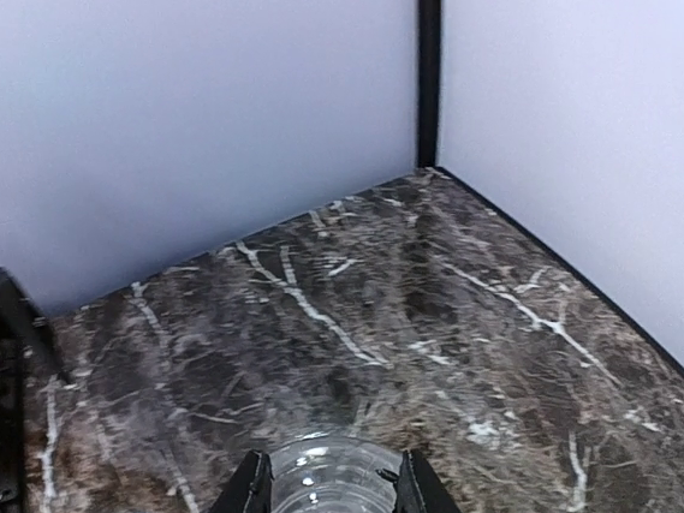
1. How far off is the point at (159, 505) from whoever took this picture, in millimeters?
Approximately 310 millimeters
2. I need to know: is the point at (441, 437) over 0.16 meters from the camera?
Yes
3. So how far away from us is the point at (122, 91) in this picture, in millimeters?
Approximately 422 millimeters
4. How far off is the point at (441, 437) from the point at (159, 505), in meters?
Approximately 0.274 meters
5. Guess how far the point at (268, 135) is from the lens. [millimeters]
Approximately 562 millimeters
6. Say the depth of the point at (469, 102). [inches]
Approximately 23.1 inches
